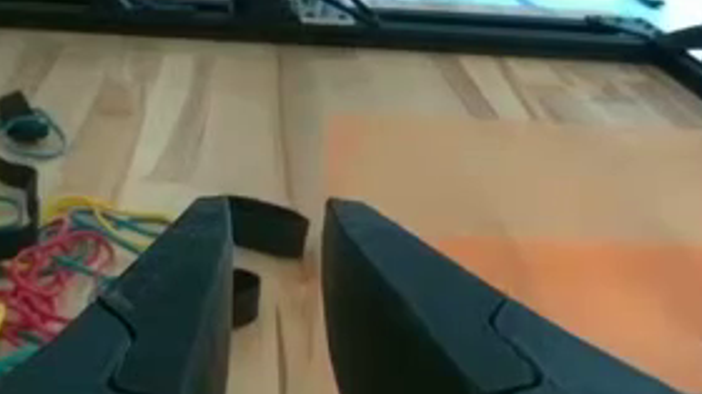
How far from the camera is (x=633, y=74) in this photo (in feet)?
2.487

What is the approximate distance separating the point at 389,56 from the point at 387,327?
66.9 cm

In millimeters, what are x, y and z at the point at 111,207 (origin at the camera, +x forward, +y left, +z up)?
(449, 134, -6)

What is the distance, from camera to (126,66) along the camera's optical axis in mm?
650

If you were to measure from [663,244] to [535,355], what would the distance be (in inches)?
17.60

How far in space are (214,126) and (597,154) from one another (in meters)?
0.247

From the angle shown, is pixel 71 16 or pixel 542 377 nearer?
pixel 542 377

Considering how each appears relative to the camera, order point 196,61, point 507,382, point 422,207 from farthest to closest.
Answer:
point 196,61 → point 422,207 → point 507,382

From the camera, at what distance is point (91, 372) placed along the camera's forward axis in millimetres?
61

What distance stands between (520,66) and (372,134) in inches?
13.86

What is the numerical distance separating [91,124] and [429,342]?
51.0cm

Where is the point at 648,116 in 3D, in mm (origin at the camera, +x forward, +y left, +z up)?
(665, -222, 64)

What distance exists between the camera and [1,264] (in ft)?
1.264

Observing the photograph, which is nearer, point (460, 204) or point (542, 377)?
point (542, 377)

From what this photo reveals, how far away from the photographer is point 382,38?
0.751 m

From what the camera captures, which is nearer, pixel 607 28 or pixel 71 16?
pixel 71 16

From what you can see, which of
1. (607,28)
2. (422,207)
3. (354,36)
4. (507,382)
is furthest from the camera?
(607,28)

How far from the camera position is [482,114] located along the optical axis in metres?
0.635

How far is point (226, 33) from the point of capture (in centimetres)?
73.5

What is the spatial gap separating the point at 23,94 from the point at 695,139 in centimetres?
41.2

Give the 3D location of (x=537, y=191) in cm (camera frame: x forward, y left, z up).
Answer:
(47.1, -9.9, 0.4)

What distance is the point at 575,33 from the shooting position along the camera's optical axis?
0.809 m

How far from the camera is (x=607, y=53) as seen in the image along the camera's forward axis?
0.786 meters
